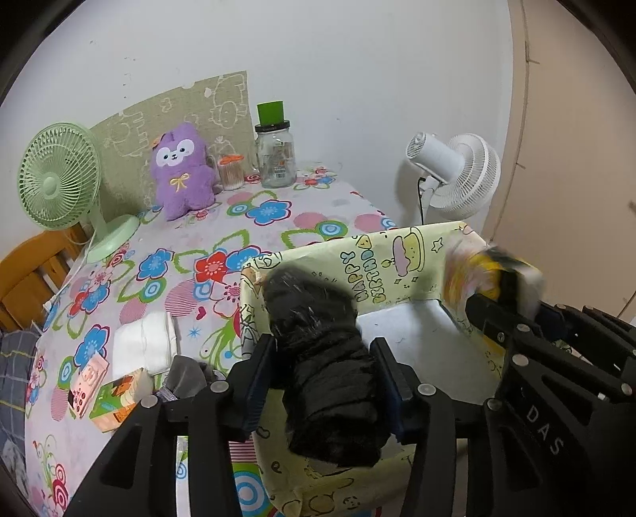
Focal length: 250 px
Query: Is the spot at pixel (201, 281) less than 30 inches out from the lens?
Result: Yep.
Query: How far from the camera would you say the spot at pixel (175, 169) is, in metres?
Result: 0.398 metres from the camera.
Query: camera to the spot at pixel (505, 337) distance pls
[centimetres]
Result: About 8.8 centimetres from the camera.
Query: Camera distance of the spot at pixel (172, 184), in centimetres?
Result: Somewhere near 40.2 centimetres.
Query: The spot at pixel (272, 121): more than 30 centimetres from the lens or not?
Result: Yep.
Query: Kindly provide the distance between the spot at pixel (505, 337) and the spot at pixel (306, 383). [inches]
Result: About 3.6 inches, straight-line.
